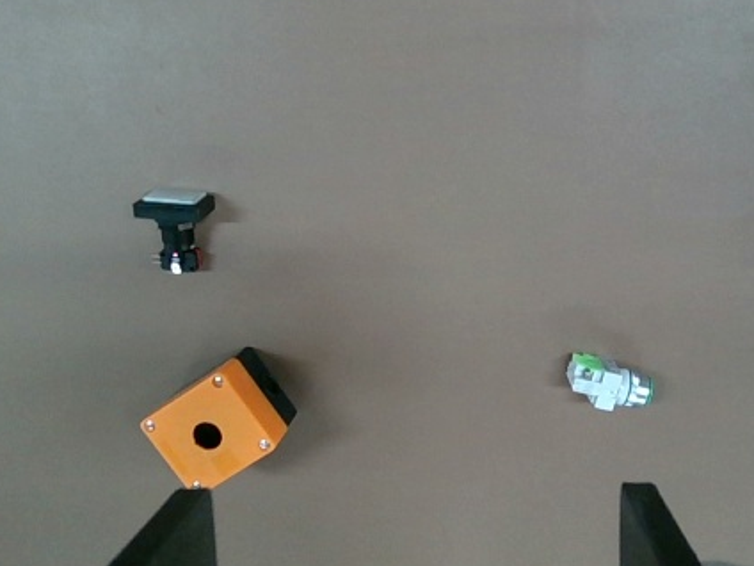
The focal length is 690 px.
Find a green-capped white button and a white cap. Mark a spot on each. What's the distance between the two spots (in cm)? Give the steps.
Green-capped white button: pixel (605, 380), depth ≈ 53.1 cm
White cap: pixel (176, 228), depth ≈ 52.5 cm
Difference across the image ≈ 34.8 cm
Depth difference = 53.1 - 52.5 = 0.6 cm
Distance = √(difference across the image² + depth difference²) = √(34.8² + 0.6²) = 34.8 cm
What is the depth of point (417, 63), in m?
0.524
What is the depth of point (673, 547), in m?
0.120
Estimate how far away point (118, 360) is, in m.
0.573
